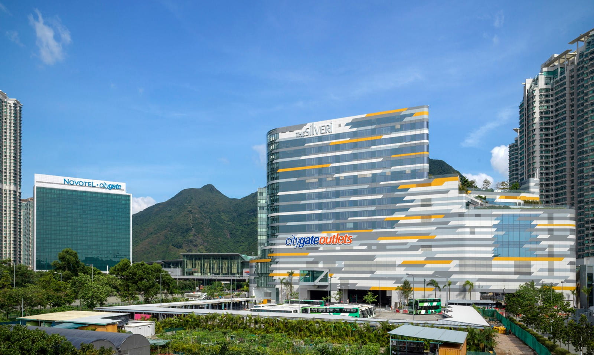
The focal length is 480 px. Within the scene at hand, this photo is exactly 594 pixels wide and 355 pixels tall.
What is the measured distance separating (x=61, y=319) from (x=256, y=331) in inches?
1089

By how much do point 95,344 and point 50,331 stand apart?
369 inches

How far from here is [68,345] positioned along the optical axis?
1761 inches

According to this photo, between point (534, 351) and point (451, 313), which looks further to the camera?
point (451, 313)

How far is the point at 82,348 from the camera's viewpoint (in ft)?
154

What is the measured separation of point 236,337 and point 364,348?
19585mm

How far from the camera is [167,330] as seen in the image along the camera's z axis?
75.8m

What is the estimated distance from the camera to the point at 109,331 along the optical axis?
60031 millimetres

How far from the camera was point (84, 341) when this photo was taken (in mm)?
49062

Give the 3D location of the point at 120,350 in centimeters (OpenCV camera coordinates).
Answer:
(-1841, 1800, 4988)

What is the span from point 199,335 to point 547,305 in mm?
56139

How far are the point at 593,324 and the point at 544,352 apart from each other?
2257cm

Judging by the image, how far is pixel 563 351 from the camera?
52250 mm

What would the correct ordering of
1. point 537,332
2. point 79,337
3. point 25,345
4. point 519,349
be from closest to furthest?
point 25,345
point 79,337
point 519,349
point 537,332

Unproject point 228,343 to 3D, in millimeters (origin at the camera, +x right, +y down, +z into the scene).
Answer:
(-7839, 18891, 54562)

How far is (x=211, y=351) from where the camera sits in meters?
47.1

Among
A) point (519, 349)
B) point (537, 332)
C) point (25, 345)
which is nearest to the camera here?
point (25, 345)

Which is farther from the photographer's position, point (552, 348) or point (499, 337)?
point (499, 337)

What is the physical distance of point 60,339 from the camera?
44.7m

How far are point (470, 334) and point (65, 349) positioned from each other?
149 feet

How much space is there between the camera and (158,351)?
58.2m

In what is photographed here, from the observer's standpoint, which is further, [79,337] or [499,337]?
[499,337]

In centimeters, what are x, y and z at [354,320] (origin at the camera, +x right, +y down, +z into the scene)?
(834, 2083, 6969)
